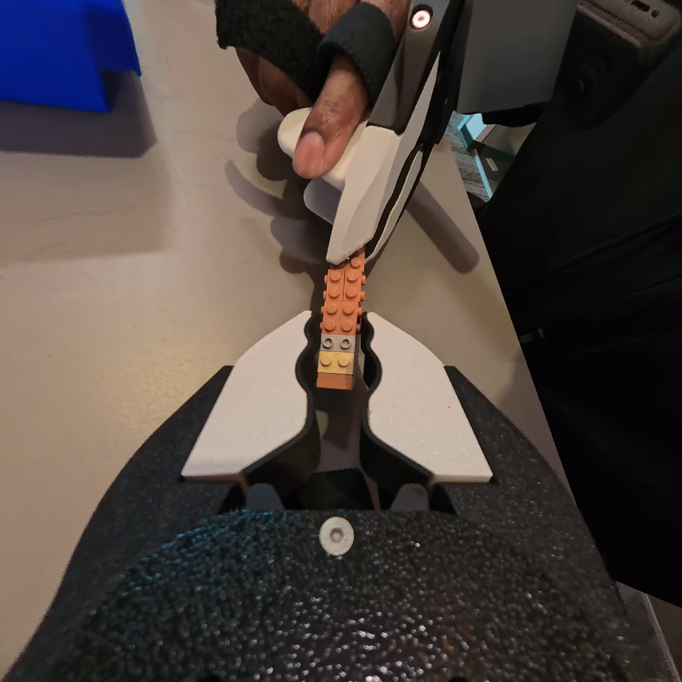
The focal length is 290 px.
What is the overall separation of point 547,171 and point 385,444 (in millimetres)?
280

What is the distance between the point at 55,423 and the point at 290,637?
127 millimetres

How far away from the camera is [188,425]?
0.072 meters

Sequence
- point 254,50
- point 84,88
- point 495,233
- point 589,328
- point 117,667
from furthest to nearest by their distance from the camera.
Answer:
point 495,233
point 589,328
point 84,88
point 254,50
point 117,667

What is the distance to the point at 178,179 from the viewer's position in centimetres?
16.6

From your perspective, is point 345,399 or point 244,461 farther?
point 345,399

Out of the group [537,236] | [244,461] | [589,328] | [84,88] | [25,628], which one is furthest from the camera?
[537,236]

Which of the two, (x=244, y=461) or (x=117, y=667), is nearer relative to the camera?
(x=117, y=667)

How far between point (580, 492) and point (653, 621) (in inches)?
66.63

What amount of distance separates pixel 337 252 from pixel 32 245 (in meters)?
0.136

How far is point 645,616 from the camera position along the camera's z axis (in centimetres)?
112.1

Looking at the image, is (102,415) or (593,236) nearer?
(102,415)

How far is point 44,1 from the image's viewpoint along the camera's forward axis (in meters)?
0.113

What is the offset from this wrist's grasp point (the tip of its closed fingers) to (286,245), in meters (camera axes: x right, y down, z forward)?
(-0.034, -0.048, 0.038)

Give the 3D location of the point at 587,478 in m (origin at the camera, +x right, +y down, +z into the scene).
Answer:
(0.181, 0.101, 0.210)

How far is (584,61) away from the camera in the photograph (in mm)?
132

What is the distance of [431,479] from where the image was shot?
0.062 metres

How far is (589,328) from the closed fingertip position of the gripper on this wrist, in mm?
189

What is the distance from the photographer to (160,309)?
0.457ft

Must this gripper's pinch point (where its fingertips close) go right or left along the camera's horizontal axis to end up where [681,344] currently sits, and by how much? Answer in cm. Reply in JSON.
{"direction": "right", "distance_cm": 19.5}

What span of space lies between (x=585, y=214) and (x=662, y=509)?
20.1 cm

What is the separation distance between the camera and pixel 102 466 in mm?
112

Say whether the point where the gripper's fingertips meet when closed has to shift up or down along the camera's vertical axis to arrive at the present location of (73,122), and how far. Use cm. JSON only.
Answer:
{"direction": "up", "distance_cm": 10.5}

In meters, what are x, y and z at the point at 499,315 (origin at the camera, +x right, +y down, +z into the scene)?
(0.132, -0.021, 0.238)

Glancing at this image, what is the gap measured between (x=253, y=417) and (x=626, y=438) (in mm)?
246

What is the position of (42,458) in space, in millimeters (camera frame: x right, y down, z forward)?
(-111, 44, 107)

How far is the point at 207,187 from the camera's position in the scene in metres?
0.171
